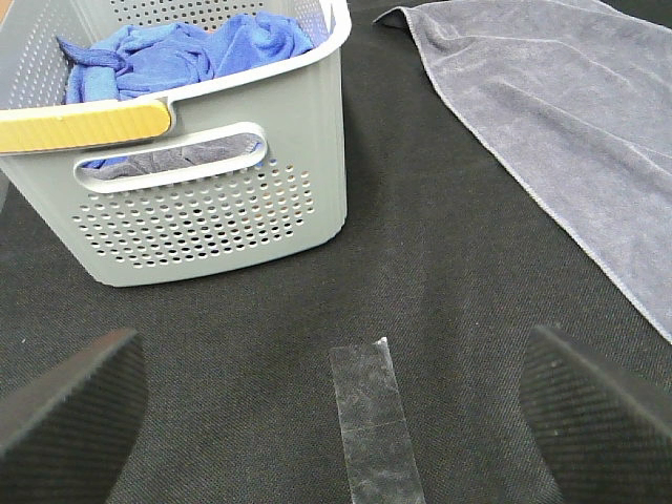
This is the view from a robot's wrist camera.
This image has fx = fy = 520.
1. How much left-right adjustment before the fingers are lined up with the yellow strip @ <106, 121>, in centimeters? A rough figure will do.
12 cm to the left.
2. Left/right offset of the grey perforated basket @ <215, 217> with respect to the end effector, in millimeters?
84 mm to the left.
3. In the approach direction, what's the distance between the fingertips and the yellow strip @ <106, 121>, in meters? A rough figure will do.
0.20 m.
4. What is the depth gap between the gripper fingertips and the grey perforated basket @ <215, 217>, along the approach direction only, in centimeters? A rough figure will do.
26 cm.
